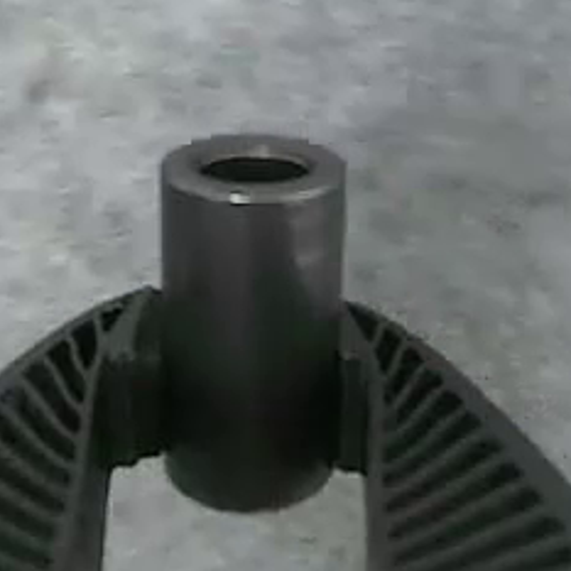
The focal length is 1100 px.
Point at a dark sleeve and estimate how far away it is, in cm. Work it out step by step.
Position in the image: (253, 253)
Edge pixels: (252, 133), (252, 510)
Span in pixels = 510 − 133 = 377 px
True span ≈ 4.4 cm
Distance from the camera = focal length × true span ÷ span in pixels = 1100 × 4.4 ÷ 377 = 12.8 cm
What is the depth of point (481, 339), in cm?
22.6
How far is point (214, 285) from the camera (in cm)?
11.9
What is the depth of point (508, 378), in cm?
22.3
